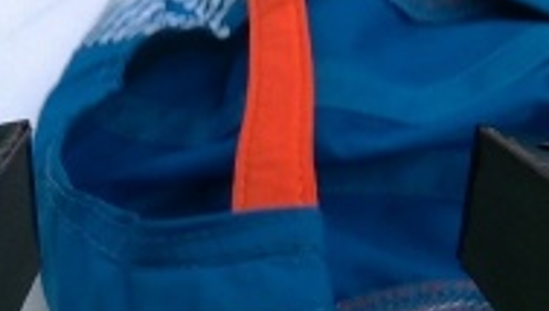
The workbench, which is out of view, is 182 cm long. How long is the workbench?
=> 182 cm
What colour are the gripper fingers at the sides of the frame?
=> They're a very dark grey, close to black.
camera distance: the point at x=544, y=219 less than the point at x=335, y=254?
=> Yes
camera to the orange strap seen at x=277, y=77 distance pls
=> Around 0.131 m.
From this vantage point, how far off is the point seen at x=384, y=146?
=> About 0.151 m.
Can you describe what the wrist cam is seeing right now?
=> A close-up of a blue fabric item with stitched seams and an open, pocket-like gap, with a bright strip of material running down to a hemmed edge. Dark gripper fingers show at the left and right edges, and there's a pale surface at the upper left.
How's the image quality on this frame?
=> Soft and a bit blurry, low resolution
